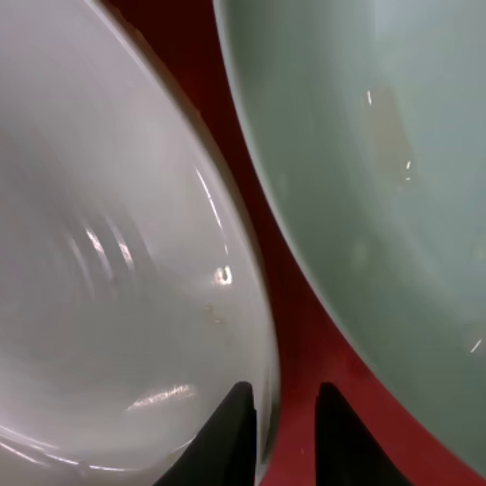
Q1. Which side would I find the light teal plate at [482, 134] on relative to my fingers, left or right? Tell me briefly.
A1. For the light teal plate, it's right.

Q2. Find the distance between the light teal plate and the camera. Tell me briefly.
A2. That's 6.8 centimeters.

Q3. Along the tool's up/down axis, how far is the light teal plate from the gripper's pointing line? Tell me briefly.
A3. Looks like 5.8 centimeters up.

